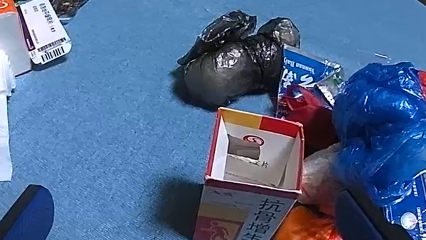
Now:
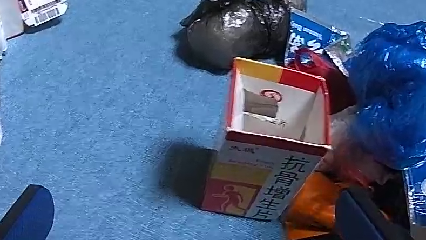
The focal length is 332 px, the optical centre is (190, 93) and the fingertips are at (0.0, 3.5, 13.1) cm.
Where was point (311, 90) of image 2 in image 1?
[291, 135]
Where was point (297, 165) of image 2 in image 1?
[273, 206]
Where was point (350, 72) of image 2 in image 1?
[334, 111]
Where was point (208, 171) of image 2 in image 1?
[198, 207]
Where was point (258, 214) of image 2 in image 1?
out of view
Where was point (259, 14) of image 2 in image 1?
[252, 52]
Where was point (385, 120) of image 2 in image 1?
[360, 164]
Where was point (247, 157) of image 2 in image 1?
[227, 199]
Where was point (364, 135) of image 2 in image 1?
[343, 175]
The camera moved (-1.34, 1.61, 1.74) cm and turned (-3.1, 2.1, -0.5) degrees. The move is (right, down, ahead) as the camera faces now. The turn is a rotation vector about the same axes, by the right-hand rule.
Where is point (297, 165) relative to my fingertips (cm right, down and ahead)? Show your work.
In image 1: (273, 206)
Lens distortion: noticeable, but triangulation still works here
Corrected for the turn = (273, 206) rotated by (3.1, -2.1, 0.5) degrees = (258, 186)
Parallax in x = 258 - 297 = -39 px
Pixels from centre = 258 - 190 = 68 px
Depth = (focal length * move right - pixels from centre * move ahead) / parallax = (332 * (-1.34) - 68 * 1.74) / (-39) = (-444.88 - 118.32) / (-39) = -563.2 / (-39) = 14.4 cm
Right of the camera ~ 4.9 cm
Down from the camera ~ 3.3 cm
From the fingertips = (right, down, depth) - fingertips = (4.9, 3.3, 14.4) - (0.0, 3.5, 13.1) = (4.9, -0.2, 1.3) cm
If I closed now, would that point be between the fingertips? maybe
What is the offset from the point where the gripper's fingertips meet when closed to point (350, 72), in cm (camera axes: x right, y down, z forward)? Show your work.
In image 1: (334, 111)
Lens distortion: too large to triangulate
Depth ~ 19.4 cm
Right of the camera ~ 10.2 cm
Down from the camera ~ -1.3 cm
From the fingertips = (right, down, depth) - fingertips = (10.2, -1.3, 19.4) - (0.0, 3.5, 13.1) = (10.2, -4.8, 6.3) cm
If I closed now, would that point be between the fingertips? no
